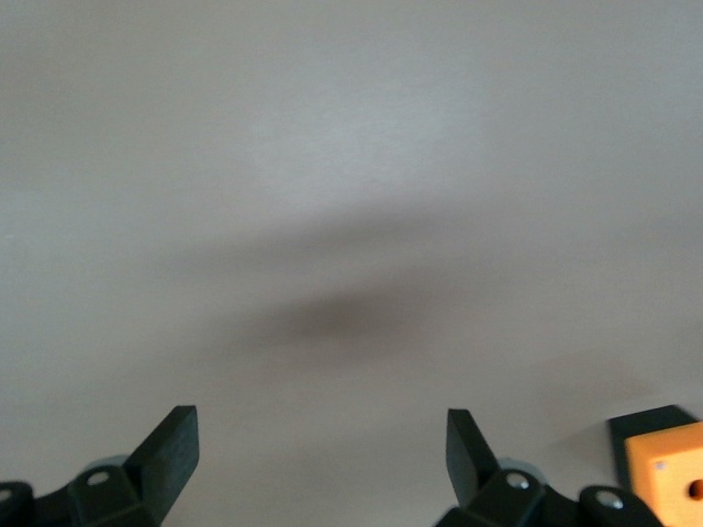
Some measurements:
How far does the camera sit from point (382,501)? Answer: roughly 43.0 cm
Give me the depth of point (216,503). Answer: roughly 42.8 cm
Estimate the distance between the camera and point (370,219). Answer: roughly 37.7 cm
What distance separates point (267,488) from the camera? Answer: roughly 42.5 cm
How far is point (370,219) to point (116,215)? Answer: roughly 22.5 cm
Report the depth value at point (116,215). Answer: roughly 37.4 cm
Give me the range from the camera to point (682,215). Answer: roughly 38.0 cm
I need to know if point (205,474) is closer than 30 cm to the camera. Answer: no
